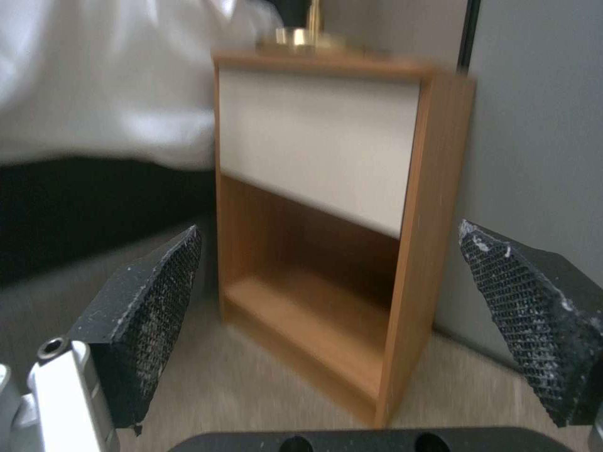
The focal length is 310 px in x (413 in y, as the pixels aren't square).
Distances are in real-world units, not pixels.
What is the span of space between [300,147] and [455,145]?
0.25 metres

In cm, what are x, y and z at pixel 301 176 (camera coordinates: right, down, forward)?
(0.0, -5.7, 46.0)

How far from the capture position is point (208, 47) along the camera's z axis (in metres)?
0.51

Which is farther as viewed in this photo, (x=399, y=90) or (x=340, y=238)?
(x=340, y=238)

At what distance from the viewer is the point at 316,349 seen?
1.797ft

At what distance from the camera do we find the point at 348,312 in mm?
635

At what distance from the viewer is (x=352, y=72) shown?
1.187 feet

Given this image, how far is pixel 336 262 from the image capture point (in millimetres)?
792

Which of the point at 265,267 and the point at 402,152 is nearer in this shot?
the point at 402,152

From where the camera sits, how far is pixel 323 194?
0.44m

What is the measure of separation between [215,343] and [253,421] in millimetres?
174

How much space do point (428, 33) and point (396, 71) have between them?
1.011 feet

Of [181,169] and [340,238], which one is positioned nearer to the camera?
[181,169]

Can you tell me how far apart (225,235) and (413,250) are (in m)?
0.37

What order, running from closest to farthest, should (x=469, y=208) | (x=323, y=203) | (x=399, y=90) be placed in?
1. (x=399, y=90)
2. (x=323, y=203)
3. (x=469, y=208)

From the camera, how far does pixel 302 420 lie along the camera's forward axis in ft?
1.67

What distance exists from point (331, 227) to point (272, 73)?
1.312 feet

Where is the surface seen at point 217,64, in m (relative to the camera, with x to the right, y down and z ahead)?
(-0.140, -0.204, 0.508)

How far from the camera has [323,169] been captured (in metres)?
0.43

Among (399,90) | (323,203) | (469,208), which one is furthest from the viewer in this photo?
(469,208)

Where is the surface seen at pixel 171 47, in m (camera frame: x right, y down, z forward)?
(-0.197, -0.206, 0.463)

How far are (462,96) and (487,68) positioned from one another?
0.13m

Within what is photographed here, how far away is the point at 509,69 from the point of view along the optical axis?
0.51m
